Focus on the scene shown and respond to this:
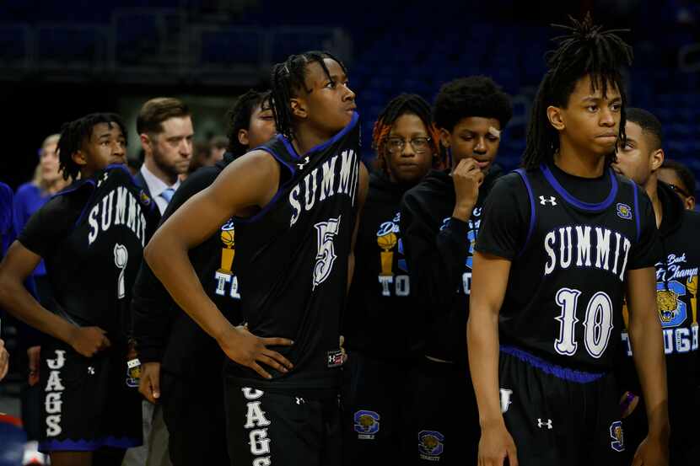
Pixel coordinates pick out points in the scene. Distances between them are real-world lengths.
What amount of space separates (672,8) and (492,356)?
29588 mm

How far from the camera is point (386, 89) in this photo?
26516 mm

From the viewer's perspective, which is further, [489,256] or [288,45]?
[288,45]

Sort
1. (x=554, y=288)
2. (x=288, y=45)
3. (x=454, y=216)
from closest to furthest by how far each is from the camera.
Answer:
1. (x=554, y=288)
2. (x=454, y=216)
3. (x=288, y=45)

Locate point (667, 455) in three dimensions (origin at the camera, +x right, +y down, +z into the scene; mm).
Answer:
(1063, 746, 6430)

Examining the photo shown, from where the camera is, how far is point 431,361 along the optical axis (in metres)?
8.17

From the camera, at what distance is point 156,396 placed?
8.55 meters

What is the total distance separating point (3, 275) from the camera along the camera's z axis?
30.4 feet

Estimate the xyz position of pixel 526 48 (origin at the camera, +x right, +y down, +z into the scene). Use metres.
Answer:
(2.89, -3.02, 31.44)

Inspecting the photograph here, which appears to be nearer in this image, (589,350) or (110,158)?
(589,350)

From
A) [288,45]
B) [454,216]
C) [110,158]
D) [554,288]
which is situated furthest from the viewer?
[288,45]

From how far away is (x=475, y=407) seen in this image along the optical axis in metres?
7.89

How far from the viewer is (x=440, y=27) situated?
3512 cm

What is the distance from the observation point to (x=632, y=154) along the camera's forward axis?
26.6ft

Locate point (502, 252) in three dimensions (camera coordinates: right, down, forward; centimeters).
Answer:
(49, 6, 621)

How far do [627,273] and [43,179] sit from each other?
10493 mm

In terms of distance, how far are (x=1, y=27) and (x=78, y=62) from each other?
4.05 feet

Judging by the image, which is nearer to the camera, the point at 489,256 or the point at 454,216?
the point at 489,256

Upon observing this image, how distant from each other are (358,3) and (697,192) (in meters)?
18.5

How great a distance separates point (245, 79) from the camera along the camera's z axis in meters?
27.9

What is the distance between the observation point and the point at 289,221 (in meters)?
6.71

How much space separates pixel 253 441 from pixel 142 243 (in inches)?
128

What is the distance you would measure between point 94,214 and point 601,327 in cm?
367
